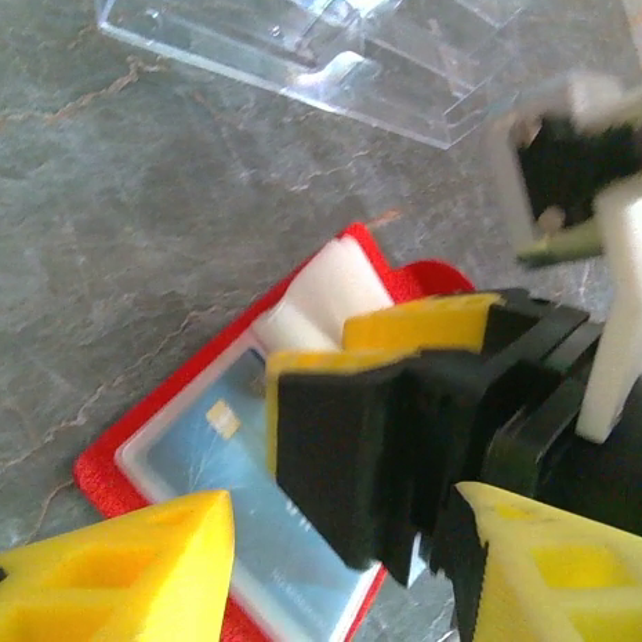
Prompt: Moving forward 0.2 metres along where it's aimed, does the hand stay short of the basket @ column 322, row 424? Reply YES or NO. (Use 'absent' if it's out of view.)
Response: absent

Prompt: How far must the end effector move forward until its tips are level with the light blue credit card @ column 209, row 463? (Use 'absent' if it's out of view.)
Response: Roughly 0.064 metres.

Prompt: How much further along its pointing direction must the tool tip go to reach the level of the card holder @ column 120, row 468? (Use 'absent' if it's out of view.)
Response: Roughly 0.051 metres.

